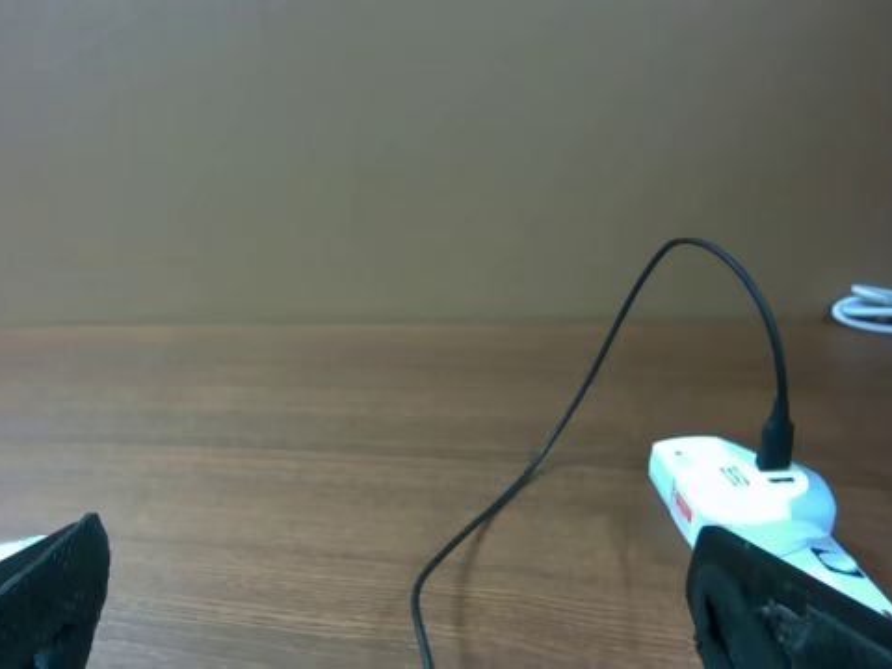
Measured at the fingertips, my distance to the white adapter at [770, 504] is two hundred fifty-seven millimetres.
